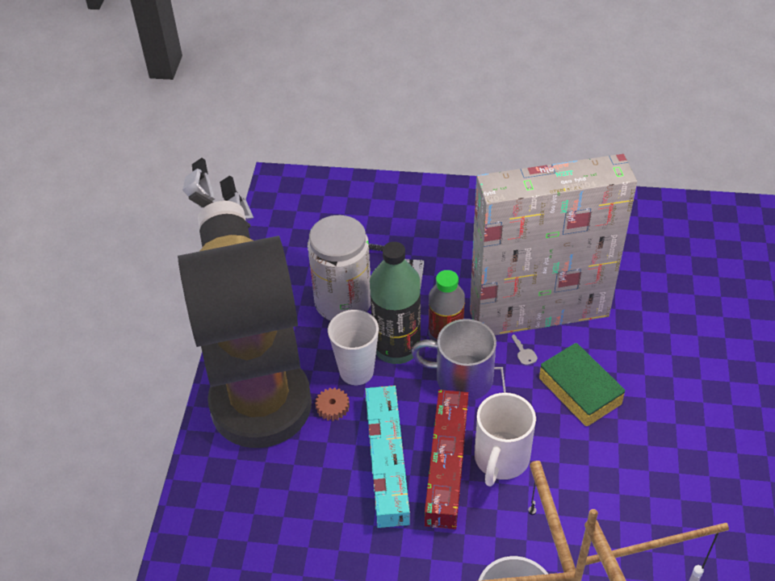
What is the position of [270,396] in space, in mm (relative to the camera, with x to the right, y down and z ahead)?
(-157, 142, 1439)

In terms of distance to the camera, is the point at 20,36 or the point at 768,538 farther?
the point at 20,36

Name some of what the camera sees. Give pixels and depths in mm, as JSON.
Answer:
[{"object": "mug", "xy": [504, 425], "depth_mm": 1462}, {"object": "box", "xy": [549, 243], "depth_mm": 1452}]

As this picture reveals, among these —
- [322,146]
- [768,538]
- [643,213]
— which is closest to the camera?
[768,538]

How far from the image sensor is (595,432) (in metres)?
1.475

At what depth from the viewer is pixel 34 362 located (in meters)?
2.559

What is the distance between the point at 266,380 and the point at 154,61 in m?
2.012

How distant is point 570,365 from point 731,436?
23.5 centimetres

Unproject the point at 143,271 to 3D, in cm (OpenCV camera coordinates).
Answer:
(-62.0, -4.8, 273.8)

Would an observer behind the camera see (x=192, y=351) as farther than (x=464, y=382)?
Yes

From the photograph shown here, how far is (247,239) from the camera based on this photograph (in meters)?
1.473

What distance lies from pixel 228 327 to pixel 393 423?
0.345m

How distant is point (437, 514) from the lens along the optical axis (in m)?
1.361

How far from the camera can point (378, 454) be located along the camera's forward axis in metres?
1.421

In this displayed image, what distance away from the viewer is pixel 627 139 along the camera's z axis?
301.0 cm

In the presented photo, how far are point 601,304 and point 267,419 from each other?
1.680ft

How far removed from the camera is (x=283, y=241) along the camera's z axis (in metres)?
1.721

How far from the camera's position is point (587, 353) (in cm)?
152.0
